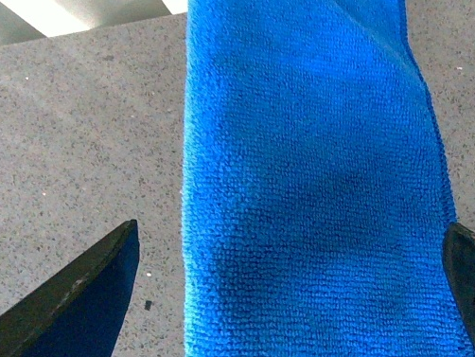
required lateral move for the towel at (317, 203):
right
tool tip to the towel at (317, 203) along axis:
3.7 cm
